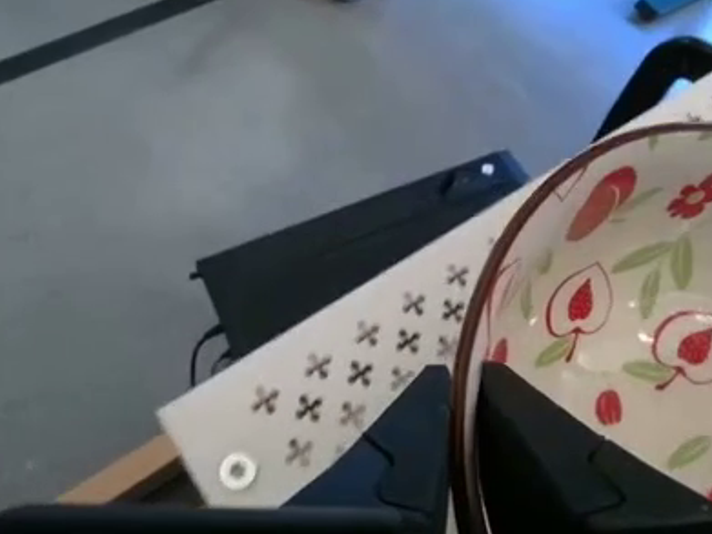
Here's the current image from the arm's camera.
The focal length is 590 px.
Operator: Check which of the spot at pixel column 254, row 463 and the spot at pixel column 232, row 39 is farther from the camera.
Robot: the spot at pixel column 232, row 39
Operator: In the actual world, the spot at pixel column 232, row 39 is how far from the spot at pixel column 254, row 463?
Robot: approximately 141.3 centimetres
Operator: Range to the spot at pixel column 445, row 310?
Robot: approximately 16.3 centimetres
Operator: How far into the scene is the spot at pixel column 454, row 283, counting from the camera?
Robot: approximately 16.6 centimetres
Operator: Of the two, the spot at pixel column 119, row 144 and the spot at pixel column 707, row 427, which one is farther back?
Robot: the spot at pixel column 119, row 144
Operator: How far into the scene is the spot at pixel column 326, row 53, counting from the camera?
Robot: approximately 141.0 centimetres
